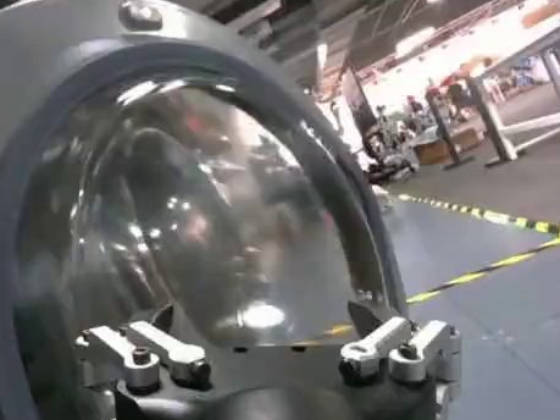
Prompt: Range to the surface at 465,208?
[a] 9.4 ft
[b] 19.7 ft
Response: a

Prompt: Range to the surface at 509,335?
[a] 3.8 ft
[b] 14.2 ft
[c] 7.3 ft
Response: a

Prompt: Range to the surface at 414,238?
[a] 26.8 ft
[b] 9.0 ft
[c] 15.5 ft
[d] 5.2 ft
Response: b

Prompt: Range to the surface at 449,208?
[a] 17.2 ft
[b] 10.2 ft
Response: b

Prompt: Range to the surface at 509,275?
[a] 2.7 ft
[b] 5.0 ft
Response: b

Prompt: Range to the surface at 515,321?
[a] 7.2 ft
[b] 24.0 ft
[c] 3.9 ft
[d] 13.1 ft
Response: c

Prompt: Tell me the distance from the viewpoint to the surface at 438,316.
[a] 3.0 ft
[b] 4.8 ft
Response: b

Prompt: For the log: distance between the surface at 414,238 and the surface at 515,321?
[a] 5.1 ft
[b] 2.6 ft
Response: a

